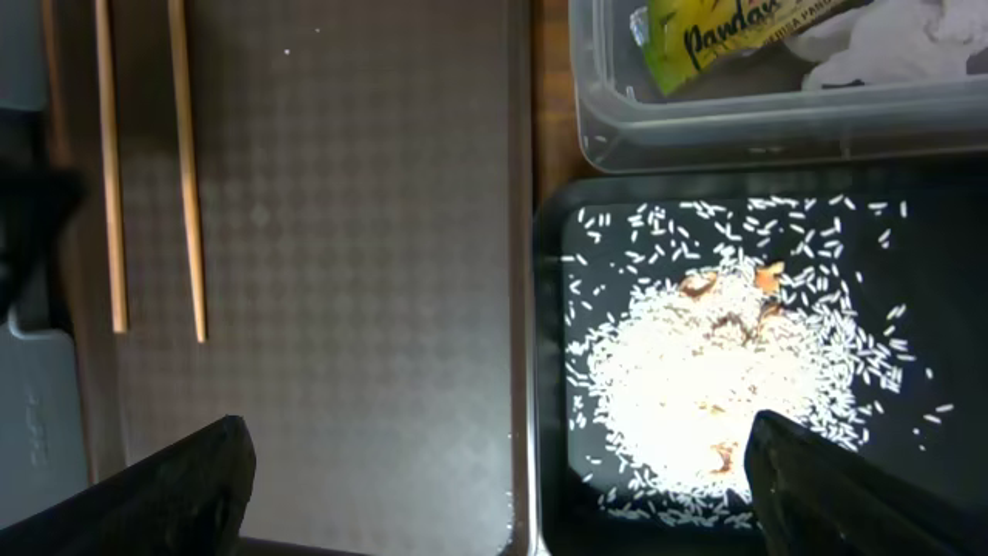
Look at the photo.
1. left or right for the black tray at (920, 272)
Right.
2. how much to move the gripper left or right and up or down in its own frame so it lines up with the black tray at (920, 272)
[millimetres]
Right 194 millimetres, down 21 millimetres.
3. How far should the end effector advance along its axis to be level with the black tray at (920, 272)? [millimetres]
134 millimetres.
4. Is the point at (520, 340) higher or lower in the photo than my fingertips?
Higher.
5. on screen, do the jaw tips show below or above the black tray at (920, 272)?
Below.
